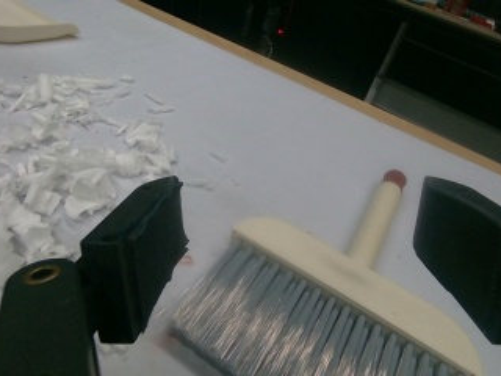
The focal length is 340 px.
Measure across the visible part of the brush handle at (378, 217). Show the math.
Real size ≈ 2.2 cm
Opposite edges: (367, 212), (391, 223)
Apparent size = √((391 − 367)² + (223 − 212)²) = 26 px
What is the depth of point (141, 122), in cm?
31.8
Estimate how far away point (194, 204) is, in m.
0.25
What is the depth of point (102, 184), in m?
0.25
